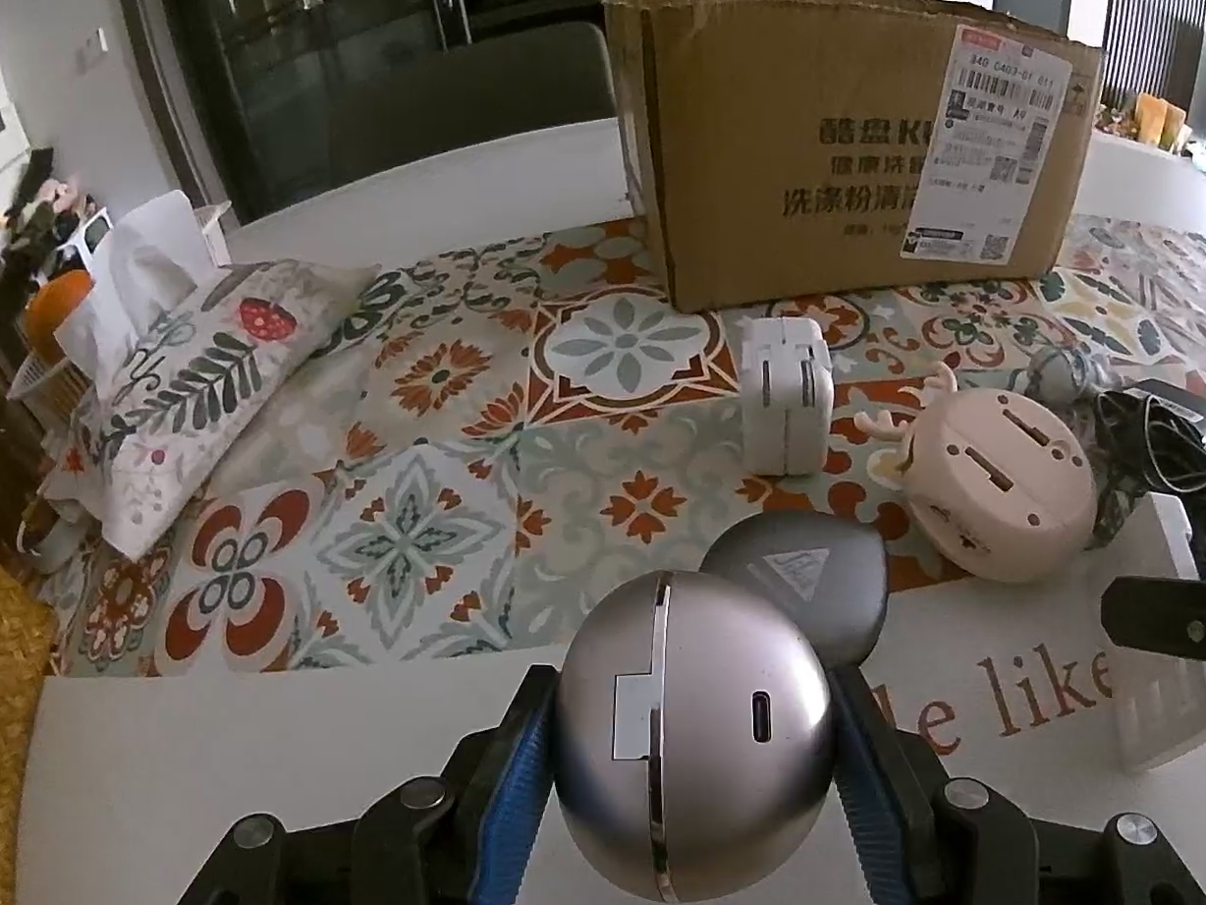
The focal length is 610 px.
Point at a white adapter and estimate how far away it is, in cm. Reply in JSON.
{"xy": [784, 371], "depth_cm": 18.7}
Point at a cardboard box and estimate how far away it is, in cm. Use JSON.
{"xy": [778, 123], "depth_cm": 20.8}
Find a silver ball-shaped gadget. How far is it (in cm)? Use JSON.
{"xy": [690, 726], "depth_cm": 9.5}
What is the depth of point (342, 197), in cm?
49.9
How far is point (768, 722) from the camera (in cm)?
9.8
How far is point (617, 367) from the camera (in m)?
0.264
